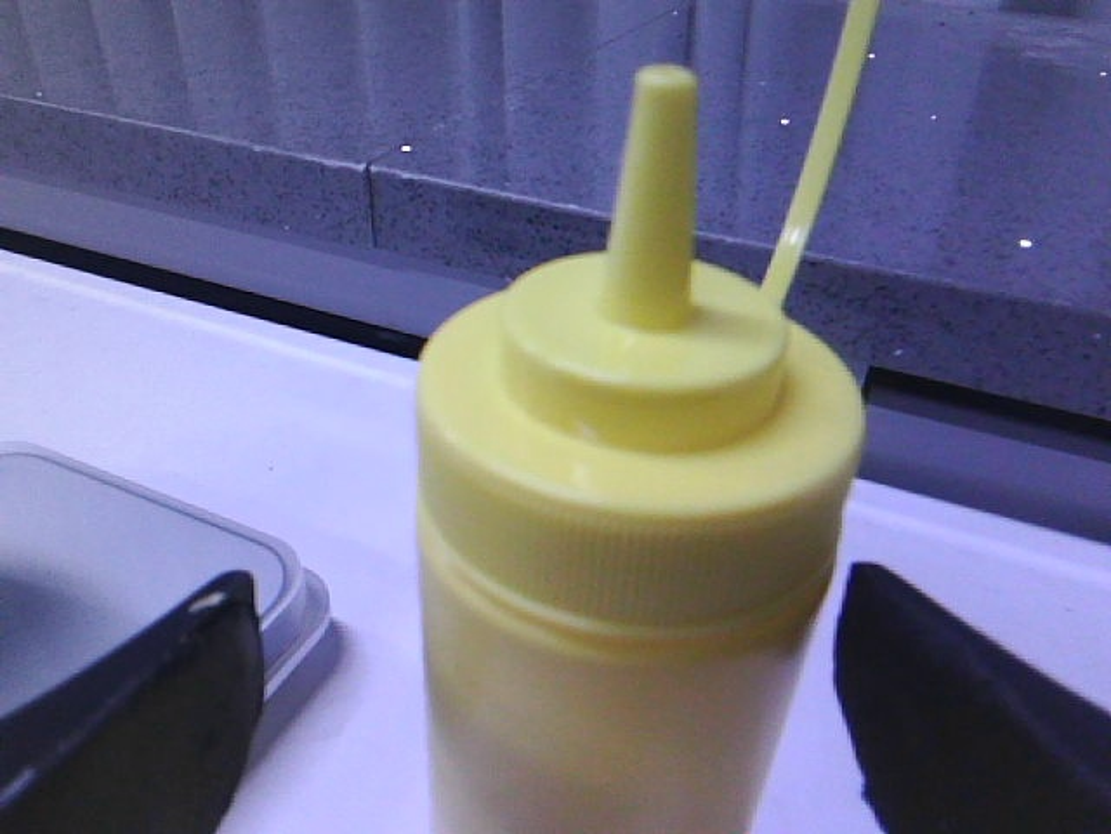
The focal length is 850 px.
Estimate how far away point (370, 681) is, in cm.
27.1
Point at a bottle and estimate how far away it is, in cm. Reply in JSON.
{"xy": [643, 438], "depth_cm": 9.6}
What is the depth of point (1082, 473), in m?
0.338
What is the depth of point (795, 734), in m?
0.261
